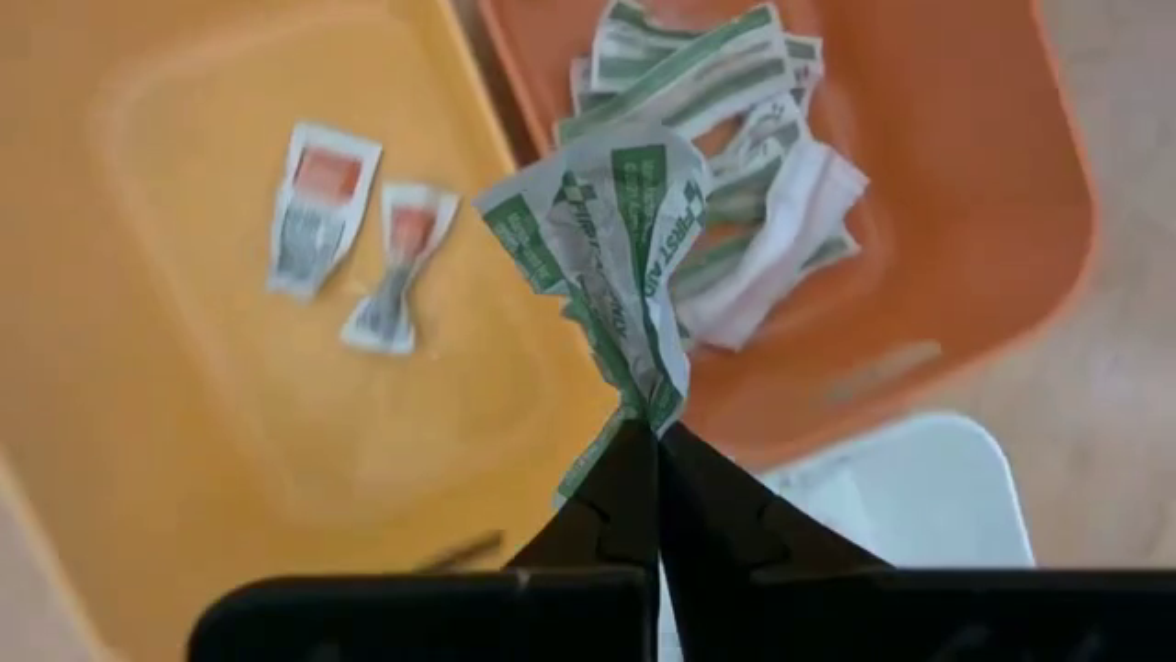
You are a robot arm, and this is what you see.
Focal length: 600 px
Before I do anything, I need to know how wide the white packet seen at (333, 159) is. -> about 0.031 m
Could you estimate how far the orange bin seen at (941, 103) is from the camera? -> about 0.194 m
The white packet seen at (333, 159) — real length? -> about 0.061 m
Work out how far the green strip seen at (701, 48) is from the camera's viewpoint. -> about 0.206 m
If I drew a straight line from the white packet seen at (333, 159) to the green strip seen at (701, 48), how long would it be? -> about 0.136 m
